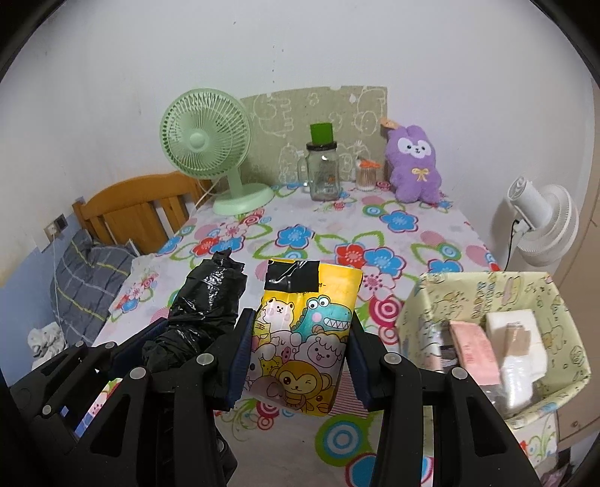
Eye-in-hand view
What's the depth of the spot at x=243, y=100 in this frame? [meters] 0.535 m
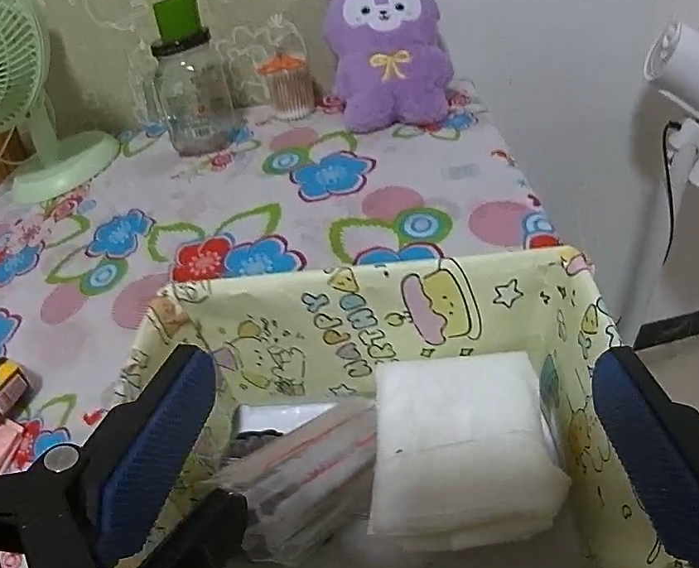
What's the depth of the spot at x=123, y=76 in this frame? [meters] 0.652 m
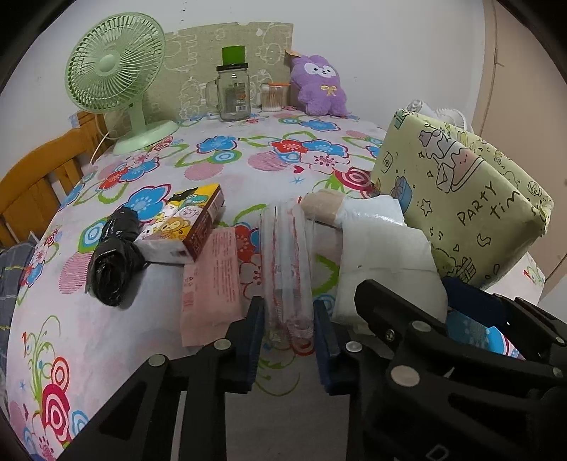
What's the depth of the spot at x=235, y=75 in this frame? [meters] 0.353 m
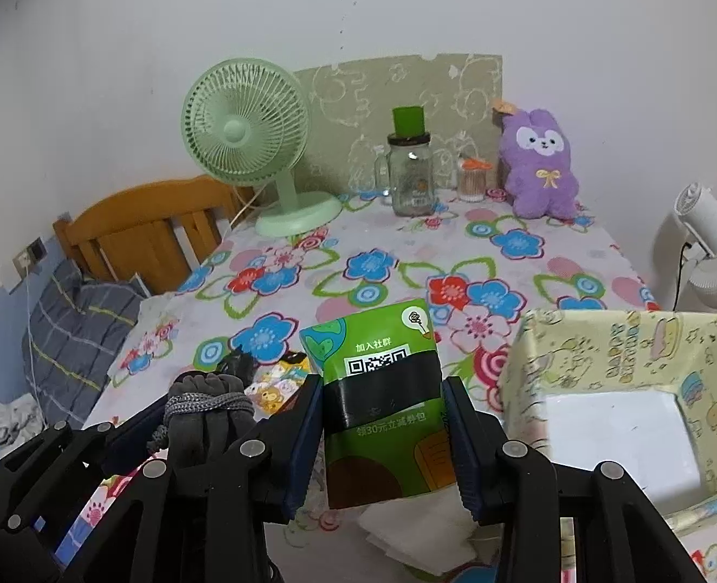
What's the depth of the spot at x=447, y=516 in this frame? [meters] 0.171 m
